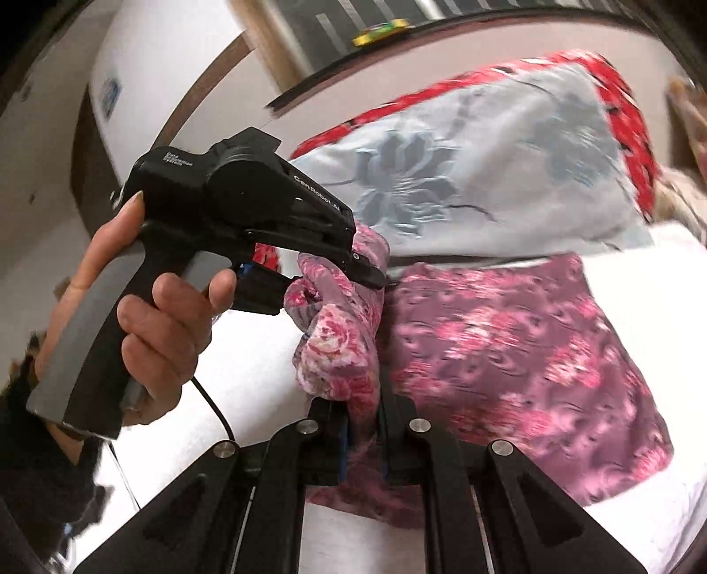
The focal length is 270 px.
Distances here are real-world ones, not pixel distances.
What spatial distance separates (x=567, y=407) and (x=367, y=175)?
37.6 cm

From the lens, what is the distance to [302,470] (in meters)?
0.06

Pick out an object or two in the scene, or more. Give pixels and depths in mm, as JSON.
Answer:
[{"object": "grey pillow", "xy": [486, 176], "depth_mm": 290}, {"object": "garment", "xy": [508, 353], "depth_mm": 208}]

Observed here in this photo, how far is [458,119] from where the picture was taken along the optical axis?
295 millimetres

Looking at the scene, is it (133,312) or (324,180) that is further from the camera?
(324,180)

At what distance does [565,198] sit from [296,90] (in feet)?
2.54

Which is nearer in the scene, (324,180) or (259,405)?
(259,405)

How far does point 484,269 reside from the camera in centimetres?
31.7

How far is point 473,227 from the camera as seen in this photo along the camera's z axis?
0.32 meters

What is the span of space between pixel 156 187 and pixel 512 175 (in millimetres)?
356

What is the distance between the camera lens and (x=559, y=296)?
0.23 m

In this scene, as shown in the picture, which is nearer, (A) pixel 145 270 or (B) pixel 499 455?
(B) pixel 499 455

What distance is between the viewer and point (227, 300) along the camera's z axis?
10.6 cm

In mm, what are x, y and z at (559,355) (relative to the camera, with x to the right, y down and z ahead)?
(172, 46, 182)

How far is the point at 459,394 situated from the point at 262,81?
98.1 centimetres

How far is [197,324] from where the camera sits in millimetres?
93

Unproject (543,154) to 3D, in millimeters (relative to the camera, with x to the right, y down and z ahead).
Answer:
(235, -186, 245)

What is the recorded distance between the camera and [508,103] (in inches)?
9.78
